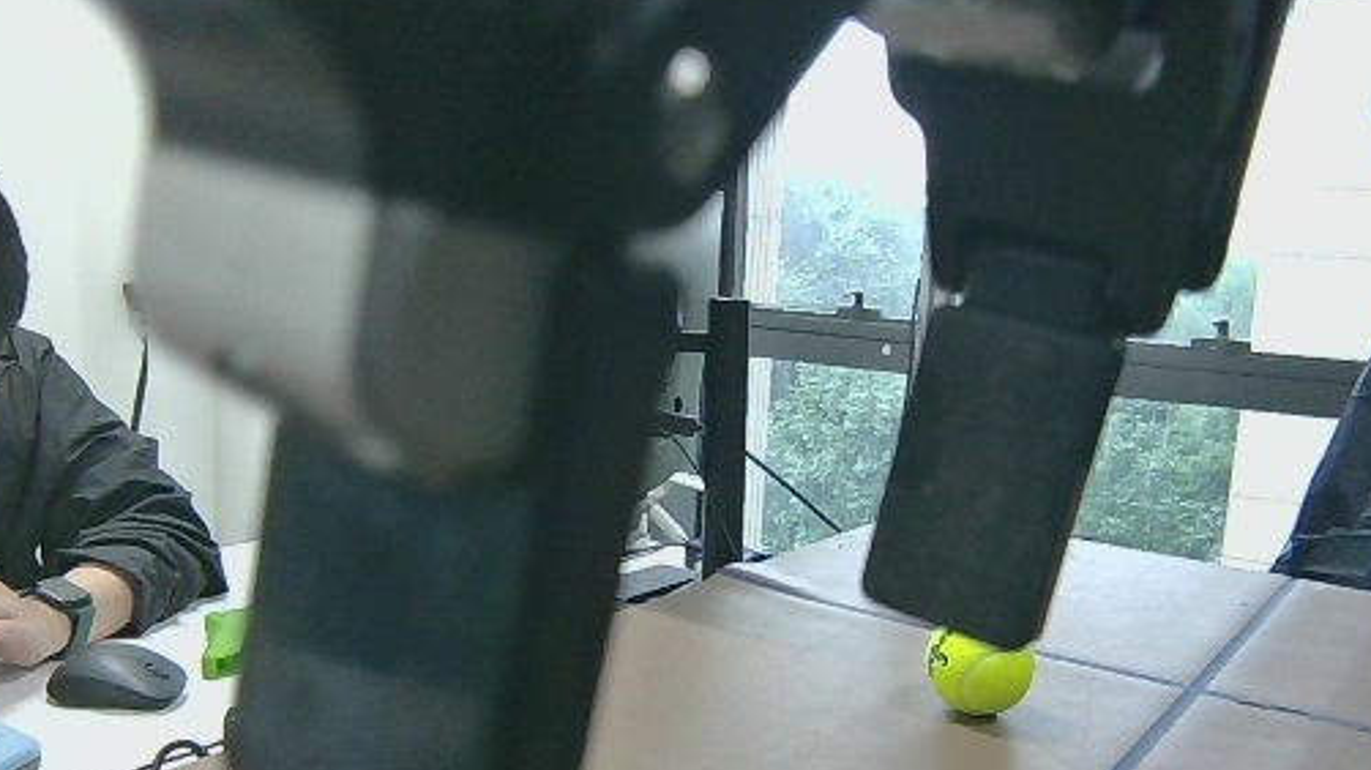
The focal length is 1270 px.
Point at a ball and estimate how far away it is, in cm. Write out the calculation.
Pixel: (984, 681)
Opposite edges: (927, 666), (1029, 686)
Size in pixels = sqrt((1029 - 927)**2 + (686 - 666)**2) = 104 px
Actual size ~ 6.3 cm
Depth = focal length * actual size / size in pixels = 1270 * 6.3 / 104 = 76.9 cm
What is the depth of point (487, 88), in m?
0.08
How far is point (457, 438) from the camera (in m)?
0.09
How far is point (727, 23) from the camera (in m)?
0.09
